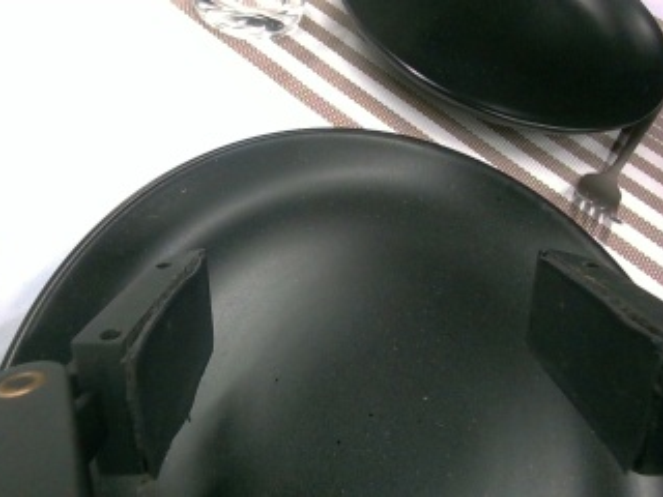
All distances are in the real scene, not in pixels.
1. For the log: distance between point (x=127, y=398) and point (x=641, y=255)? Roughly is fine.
10 inches
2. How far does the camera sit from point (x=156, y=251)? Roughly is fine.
6 inches
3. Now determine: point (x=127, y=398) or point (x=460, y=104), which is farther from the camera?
Point (x=460, y=104)
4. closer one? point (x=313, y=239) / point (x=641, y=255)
Point (x=313, y=239)
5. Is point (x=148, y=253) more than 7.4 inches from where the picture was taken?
No
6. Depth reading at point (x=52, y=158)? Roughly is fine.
7 inches
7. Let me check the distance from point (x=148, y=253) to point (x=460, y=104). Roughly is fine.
6 inches
